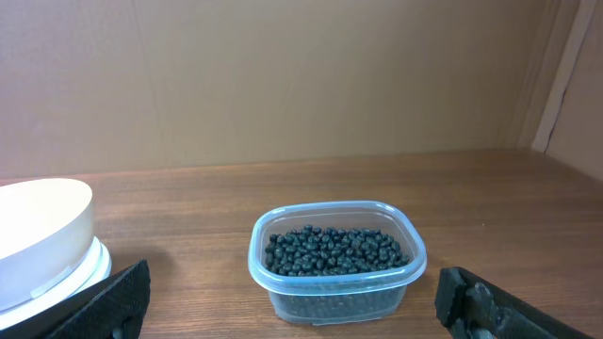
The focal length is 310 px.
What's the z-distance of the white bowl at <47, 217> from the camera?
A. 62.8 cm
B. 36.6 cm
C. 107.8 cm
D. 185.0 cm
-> B.
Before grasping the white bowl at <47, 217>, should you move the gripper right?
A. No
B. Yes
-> A.
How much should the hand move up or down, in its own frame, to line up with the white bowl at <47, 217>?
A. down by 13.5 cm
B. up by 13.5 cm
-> A.
